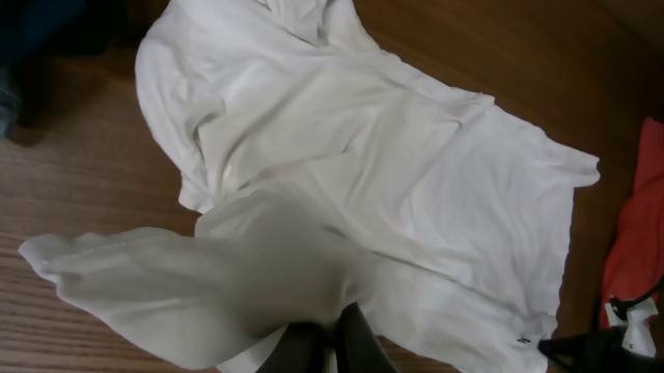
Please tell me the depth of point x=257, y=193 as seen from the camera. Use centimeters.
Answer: Depth: 30.6 cm.
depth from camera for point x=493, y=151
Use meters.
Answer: Depth: 0.437 m.
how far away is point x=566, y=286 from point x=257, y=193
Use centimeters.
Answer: Roughly 51.0 cm.
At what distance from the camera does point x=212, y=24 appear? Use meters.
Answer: That's 0.290 m.
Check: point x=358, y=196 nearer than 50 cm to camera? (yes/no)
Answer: yes
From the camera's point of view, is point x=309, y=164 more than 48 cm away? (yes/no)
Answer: no
